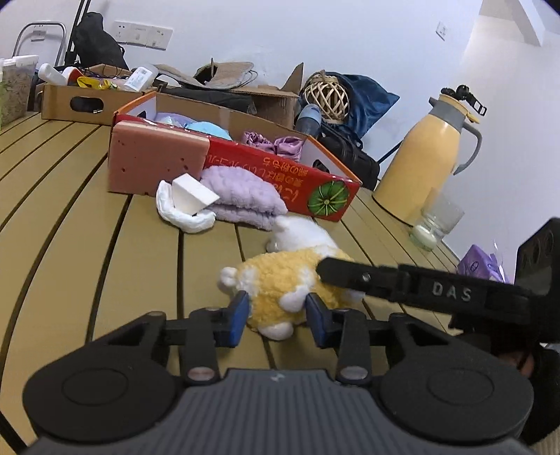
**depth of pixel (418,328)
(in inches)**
3.2 inches.

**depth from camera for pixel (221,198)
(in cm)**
24.4 centimeters.

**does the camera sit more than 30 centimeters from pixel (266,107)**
Yes.

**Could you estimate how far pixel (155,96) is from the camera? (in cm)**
38.2 centimeters.

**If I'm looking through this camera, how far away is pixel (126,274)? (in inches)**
6.3 inches.

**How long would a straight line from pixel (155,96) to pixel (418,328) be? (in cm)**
49.1 centimeters.

